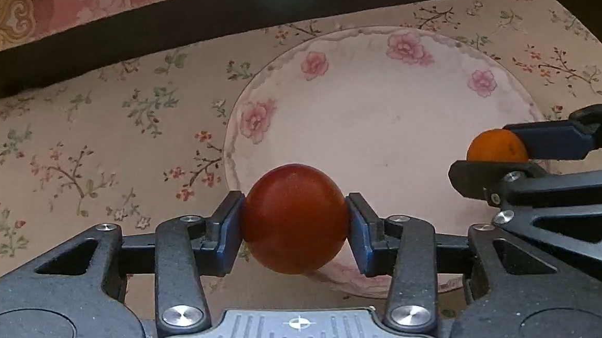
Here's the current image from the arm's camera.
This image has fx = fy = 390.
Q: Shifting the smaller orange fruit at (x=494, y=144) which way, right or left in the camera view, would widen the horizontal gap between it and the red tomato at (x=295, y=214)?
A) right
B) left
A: A) right
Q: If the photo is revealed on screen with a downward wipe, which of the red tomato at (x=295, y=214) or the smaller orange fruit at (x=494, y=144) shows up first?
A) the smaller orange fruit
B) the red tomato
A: A) the smaller orange fruit
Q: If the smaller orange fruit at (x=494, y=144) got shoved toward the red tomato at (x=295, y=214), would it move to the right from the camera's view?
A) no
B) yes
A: A) no
